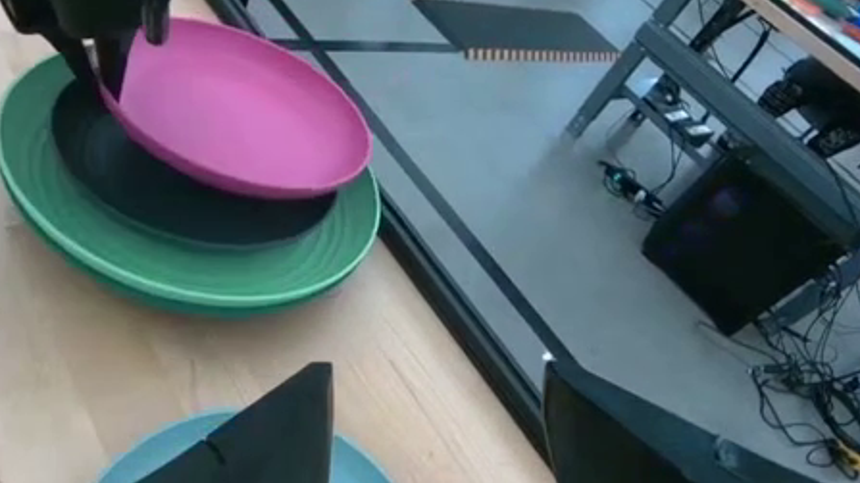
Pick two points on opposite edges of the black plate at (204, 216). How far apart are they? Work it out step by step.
True size: about 16.3 cm
Opposite edges: (53, 127), (297, 236)
Size in pixels = sqrt((297 - 53)^2 + (236 - 127)^2) = 267 px
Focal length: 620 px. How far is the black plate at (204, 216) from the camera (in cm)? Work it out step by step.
Distance = focal length * true size / size in pixels = 620 * 16.3 / 267 = 37.9 cm
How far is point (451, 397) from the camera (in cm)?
43.2
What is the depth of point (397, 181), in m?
2.04
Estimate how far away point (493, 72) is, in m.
2.87
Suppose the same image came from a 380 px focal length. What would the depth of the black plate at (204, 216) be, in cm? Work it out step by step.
Distance = focal length * true size / size in pixels = 380 * 16.3 / 267 = 23.2 cm
